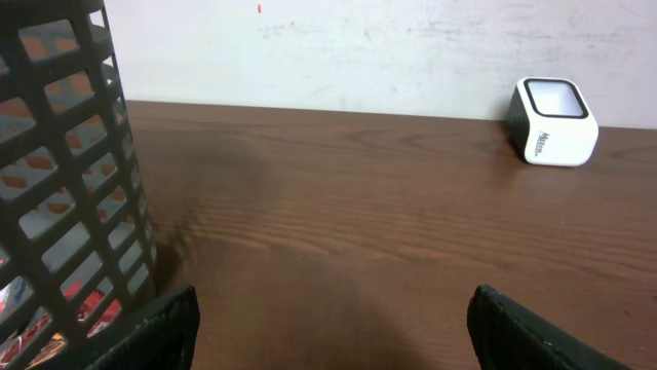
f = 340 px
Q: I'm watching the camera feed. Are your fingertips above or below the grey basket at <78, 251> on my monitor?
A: Below.
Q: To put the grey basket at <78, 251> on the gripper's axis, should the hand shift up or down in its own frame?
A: Down.
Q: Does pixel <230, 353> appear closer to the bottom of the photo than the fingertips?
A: Yes.
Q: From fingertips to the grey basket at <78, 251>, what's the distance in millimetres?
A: Roughly 163 millimetres.
